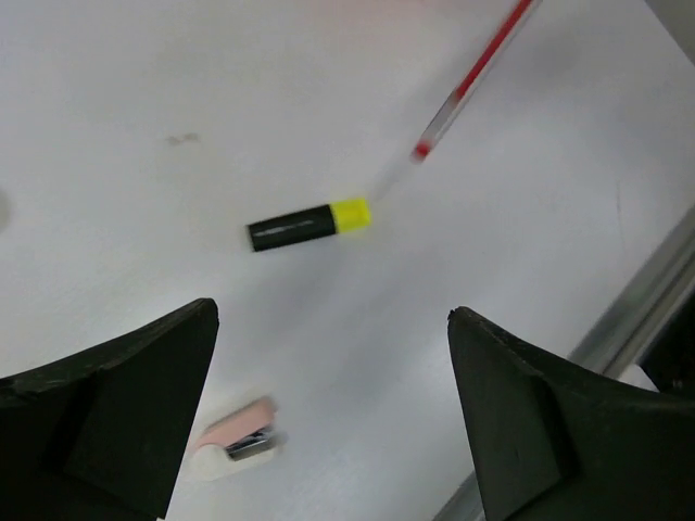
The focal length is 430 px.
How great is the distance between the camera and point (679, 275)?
47.7 centimetres

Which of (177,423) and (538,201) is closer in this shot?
(177,423)

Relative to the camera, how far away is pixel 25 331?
0.307m

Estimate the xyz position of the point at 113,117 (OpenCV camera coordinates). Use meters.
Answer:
(-0.190, -0.119, 0.344)

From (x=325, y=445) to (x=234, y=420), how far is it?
81 millimetres

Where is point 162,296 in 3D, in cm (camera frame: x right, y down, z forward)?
(-14.5, 2.5, 33.4)

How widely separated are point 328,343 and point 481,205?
202mm

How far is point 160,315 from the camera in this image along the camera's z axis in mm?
331

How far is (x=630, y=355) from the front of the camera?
1.436ft

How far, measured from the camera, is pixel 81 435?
0.250 ft

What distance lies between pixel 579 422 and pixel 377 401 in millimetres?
315

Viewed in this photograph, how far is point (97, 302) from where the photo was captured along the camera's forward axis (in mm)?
321

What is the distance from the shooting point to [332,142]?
1.275 ft

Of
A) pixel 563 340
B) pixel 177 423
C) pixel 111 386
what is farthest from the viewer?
pixel 563 340

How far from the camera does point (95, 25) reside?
0.350 metres

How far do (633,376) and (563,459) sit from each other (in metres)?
0.448

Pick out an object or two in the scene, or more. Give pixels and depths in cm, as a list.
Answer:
- yellow-capped marker (306,225): 35.7 cm

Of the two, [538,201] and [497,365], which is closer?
[497,365]
